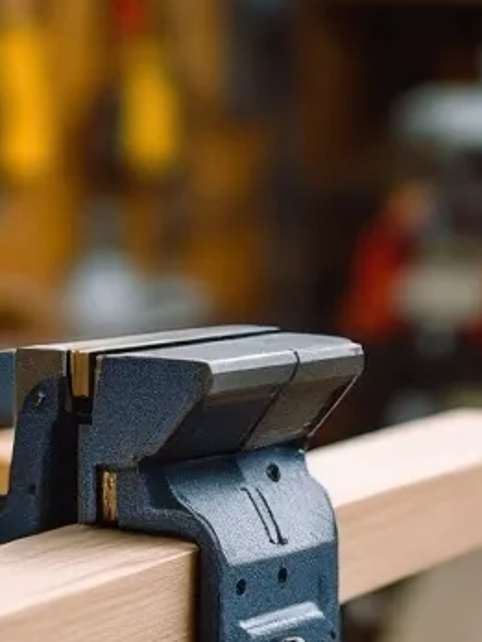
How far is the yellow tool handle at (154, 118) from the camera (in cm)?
491.8
